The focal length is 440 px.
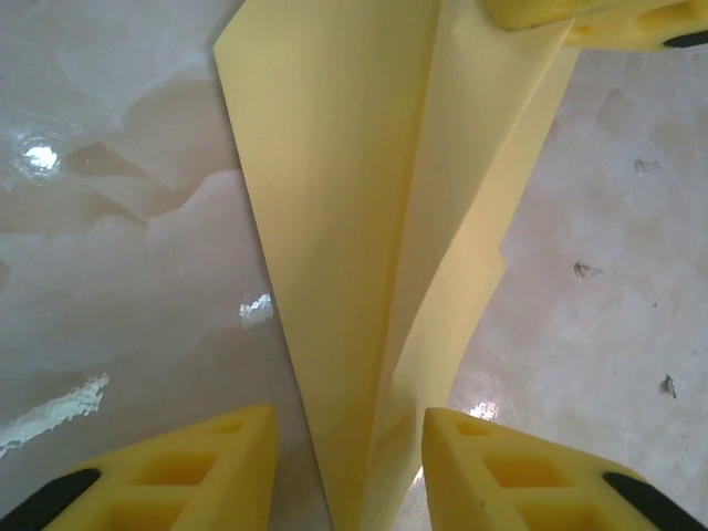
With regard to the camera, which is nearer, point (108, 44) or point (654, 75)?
point (108, 44)

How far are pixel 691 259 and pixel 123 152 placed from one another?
0.632 feet

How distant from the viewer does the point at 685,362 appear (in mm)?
153

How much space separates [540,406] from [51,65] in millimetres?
152

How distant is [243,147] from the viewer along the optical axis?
10.5 cm

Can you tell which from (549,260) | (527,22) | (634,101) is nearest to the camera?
(527,22)

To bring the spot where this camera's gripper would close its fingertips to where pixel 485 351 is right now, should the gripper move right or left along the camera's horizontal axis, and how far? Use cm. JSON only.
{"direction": "right", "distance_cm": 3.8}

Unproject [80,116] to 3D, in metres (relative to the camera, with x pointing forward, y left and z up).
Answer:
(0.094, 0.058, 0.033)

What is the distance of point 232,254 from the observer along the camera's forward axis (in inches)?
4.02

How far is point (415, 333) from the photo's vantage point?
0.107m

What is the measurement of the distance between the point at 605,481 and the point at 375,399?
0.052m

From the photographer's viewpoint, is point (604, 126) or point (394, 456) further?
point (604, 126)

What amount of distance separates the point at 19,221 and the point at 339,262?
0.068 m

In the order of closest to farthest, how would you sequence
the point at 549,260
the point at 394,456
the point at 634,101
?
1. the point at 394,456
2. the point at 549,260
3. the point at 634,101

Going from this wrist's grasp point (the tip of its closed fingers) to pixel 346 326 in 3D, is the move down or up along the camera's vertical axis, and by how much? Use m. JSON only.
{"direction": "up", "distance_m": 0.020}

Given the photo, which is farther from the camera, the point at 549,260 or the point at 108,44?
the point at 549,260

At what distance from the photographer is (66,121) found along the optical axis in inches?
3.66

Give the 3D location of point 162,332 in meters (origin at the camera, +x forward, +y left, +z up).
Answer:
(0.094, 0.040, -0.014)

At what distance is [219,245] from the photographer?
0.101 m

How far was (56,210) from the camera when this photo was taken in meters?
0.090

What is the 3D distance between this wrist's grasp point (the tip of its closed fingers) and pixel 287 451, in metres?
0.018

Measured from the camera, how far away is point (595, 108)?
0.504 ft

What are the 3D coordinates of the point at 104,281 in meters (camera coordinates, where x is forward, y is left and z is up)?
(0.092, 0.051, -0.003)

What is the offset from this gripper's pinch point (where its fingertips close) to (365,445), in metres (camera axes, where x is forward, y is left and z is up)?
(0.009, -0.004, -0.007)

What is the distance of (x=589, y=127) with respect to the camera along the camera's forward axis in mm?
151

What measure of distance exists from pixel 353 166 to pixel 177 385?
0.065 metres

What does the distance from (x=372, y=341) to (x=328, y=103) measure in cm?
6.1
